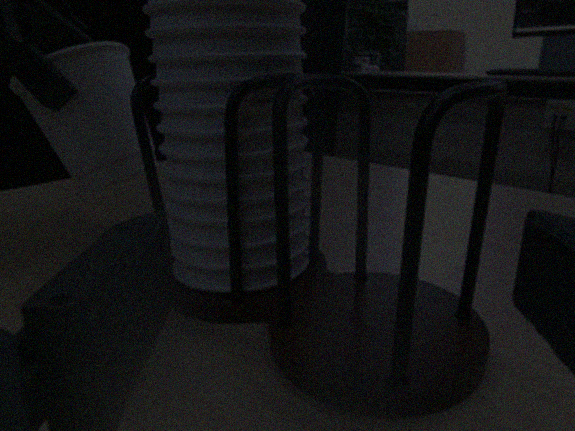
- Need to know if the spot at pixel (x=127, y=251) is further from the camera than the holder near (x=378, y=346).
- No.
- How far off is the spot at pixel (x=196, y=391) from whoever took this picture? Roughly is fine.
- 20 centimetres.
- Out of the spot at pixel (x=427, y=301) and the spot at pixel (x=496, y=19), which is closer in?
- The spot at pixel (x=427, y=301).
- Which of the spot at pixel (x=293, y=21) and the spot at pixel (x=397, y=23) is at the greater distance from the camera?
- The spot at pixel (x=397, y=23).
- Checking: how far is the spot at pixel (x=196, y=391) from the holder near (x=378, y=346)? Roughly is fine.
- 8 centimetres.
